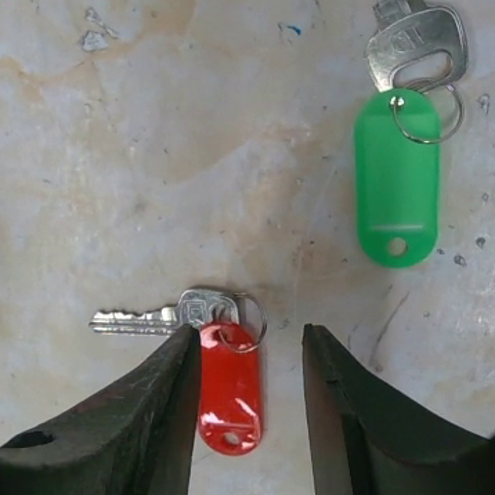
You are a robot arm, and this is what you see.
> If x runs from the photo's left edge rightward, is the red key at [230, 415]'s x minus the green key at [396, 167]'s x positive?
no
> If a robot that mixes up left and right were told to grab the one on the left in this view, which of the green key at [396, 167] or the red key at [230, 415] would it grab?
the green key
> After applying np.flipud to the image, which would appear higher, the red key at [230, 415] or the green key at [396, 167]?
the red key
